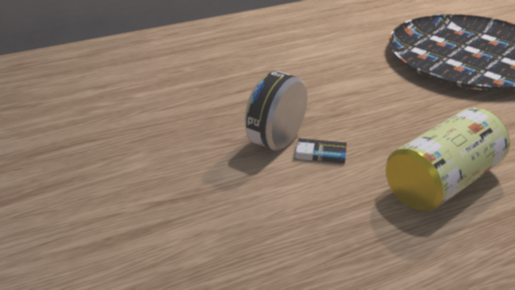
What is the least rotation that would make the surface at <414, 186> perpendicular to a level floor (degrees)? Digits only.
0
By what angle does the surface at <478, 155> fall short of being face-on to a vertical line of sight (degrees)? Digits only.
58
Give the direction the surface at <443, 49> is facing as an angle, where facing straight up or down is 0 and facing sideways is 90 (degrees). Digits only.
0
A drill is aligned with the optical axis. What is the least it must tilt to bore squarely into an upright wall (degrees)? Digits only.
36
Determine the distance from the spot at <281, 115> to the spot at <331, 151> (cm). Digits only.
7.1
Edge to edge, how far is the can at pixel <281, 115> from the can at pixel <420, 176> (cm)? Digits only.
11.9
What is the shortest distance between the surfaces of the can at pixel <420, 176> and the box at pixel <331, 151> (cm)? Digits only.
5.7
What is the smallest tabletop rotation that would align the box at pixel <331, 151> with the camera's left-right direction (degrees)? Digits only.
10
